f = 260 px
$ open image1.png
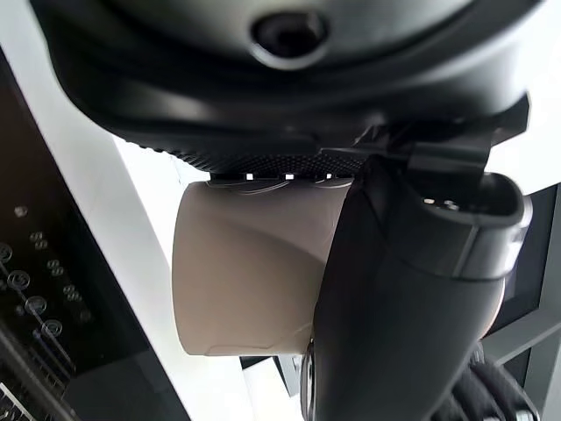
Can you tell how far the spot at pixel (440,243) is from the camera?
0.054 m
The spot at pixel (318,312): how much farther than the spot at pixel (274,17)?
0.047 m
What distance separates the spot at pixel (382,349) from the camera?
0.067 m
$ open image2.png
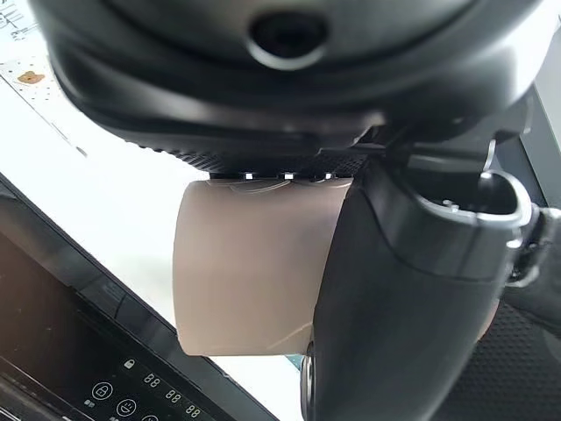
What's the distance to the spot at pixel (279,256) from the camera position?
0.087 m
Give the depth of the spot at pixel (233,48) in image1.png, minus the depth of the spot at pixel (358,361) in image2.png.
-0.031 m
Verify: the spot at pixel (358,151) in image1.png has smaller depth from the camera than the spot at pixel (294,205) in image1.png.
Yep
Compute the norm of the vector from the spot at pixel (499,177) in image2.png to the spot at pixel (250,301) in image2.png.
0.076 m
